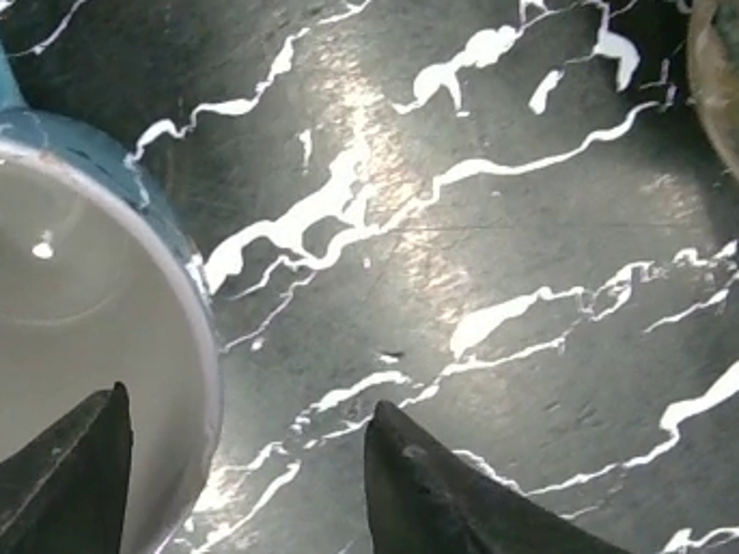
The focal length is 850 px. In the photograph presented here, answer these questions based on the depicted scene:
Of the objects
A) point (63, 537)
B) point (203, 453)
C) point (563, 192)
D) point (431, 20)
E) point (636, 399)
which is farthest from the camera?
point (636, 399)

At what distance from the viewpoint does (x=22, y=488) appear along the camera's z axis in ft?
0.304

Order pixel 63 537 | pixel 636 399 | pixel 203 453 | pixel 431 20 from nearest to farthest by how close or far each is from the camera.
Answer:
pixel 63 537 < pixel 203 453 < pixel 431 20 < pixel 636 399

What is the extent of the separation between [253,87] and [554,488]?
152 mm

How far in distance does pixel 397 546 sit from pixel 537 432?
15.5cm

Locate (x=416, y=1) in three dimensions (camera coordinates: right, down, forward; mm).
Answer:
(11, -68, 213)

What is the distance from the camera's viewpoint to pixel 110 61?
20.2 centimetres

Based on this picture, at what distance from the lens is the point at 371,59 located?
0.215m

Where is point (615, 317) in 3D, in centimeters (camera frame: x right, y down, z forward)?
(6.9, 1.2, 25.2)

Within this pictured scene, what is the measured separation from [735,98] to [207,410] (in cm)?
13.0

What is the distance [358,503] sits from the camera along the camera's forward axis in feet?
0.838

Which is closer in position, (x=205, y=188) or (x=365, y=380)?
(x=205, y=188)

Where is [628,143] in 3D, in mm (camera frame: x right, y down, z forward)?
(68, -35, 236)

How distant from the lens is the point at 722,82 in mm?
190

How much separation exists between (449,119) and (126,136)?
0.272 feet

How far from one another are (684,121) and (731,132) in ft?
0.152

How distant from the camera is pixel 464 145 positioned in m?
0.227

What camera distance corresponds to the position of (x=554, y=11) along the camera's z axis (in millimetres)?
221

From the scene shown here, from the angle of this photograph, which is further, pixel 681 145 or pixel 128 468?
pixel 681 145

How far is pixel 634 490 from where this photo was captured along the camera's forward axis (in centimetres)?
27.3

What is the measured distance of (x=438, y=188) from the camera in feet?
0.753

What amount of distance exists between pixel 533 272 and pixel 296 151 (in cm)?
7.5

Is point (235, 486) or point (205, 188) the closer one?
point (205, 188)
